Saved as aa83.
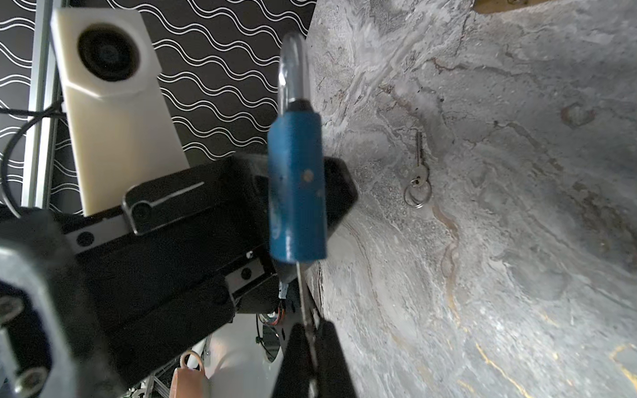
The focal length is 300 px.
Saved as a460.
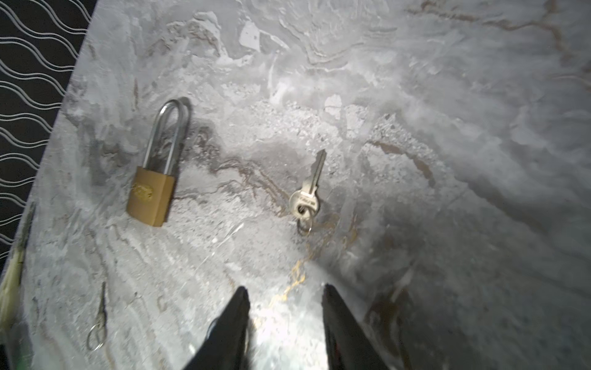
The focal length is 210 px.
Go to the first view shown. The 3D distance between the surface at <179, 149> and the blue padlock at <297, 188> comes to 105 millimeters.
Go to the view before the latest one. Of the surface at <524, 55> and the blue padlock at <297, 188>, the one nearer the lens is the blue padlock at <297, 188>.
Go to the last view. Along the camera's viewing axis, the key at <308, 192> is 132 millimeters out.
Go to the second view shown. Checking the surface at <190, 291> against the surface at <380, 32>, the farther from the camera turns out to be the surface at <190, 291>.
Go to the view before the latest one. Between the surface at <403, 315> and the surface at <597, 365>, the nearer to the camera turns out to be the surface at <597, 365>.
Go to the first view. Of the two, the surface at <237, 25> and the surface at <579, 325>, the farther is the surface at <237, 25>.
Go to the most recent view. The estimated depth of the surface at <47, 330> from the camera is 275 millimeters.
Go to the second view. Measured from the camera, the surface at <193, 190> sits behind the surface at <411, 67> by 69 millimeters.
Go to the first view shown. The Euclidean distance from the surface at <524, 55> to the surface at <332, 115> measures 239 millimeters.
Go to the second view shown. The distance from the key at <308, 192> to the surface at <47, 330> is 403 millimeters.
